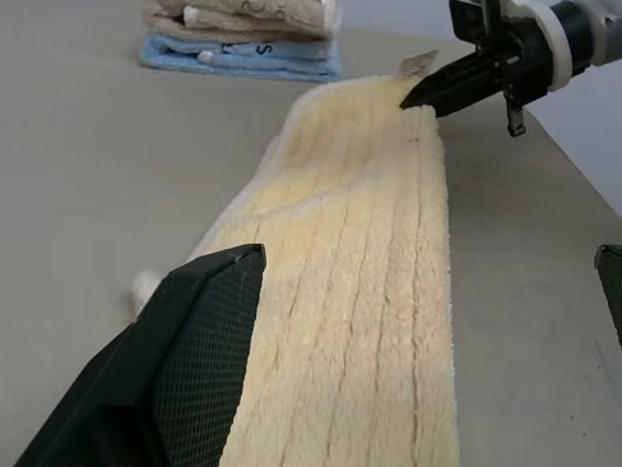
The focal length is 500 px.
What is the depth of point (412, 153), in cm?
30.0
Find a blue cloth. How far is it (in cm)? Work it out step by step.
Position in the image: (311, 61)
Edges: (139, 53), (339, 63)
Size in pixels = √((339 − 139)² + (63 − 53)²) = 200 px
Real size ≈ 15.8 cm
Distance from the camera = focal length × real size ÷ size in pixels = 500 × 15.8 ÷ 200 = 39.5 cm
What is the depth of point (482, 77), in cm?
33.7
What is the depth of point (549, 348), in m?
0.20
